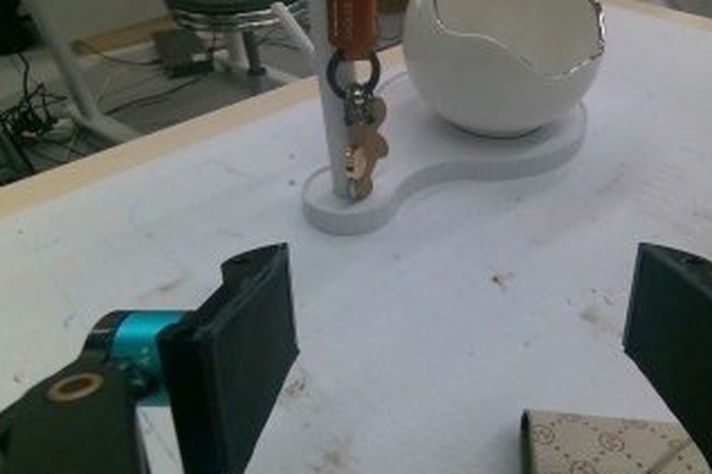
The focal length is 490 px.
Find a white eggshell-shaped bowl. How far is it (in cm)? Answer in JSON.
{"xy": [501, 55], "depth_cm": 28.0}
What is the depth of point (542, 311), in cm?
25.0
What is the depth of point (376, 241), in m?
0.287
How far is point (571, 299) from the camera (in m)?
0.256
